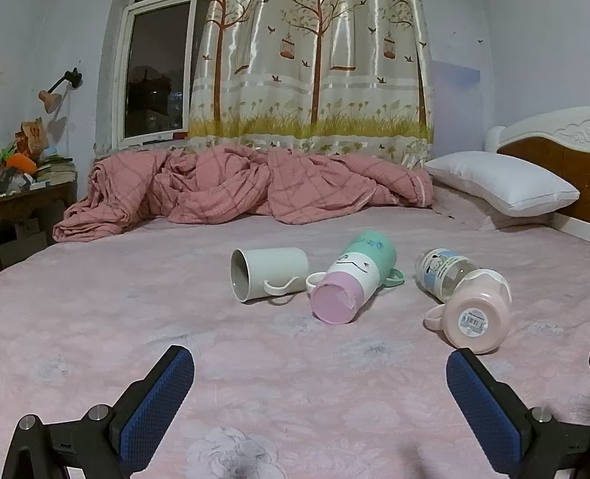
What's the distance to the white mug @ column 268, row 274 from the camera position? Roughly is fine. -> The image puts the white mug @ column 268, row 274 at a depth of 17 inches.
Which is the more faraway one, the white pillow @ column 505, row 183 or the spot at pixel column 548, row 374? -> Of the white pillow @ column 505, row 183 and the spot at pixel column 548, row 374, the camera is farther from the white pillow @ column 505, row 183.
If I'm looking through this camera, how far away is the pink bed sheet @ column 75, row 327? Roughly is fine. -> The z-distance from the camera to the pink bed sheet @ column 75, row 327 is 14 inches.
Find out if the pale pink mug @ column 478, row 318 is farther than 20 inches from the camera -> No.
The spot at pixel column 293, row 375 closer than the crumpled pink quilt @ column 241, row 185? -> Yes.
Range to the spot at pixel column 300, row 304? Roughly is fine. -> The range from the camera to the spot at pixel column 300, row 304 is 17 inches.
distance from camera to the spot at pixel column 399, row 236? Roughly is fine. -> From where the picture was taken, the spot at pixel column 399, row 236 is about 32 inches away.
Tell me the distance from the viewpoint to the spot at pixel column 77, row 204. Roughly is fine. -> In this image, the depth of the spot at pixel column 77, row 204 is roughly 38 inches.
